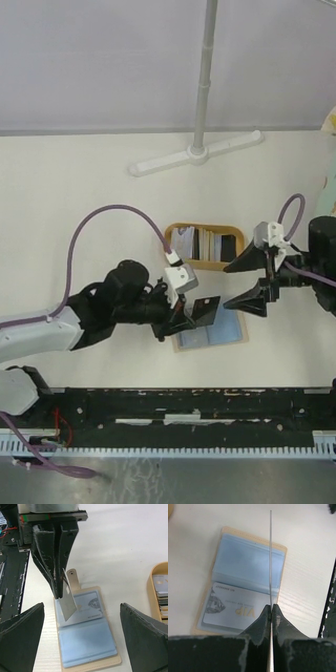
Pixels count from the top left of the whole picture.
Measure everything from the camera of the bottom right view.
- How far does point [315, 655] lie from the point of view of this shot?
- 0.029 m
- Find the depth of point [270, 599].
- 0.216 m
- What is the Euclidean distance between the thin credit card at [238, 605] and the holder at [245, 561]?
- 0.063 m
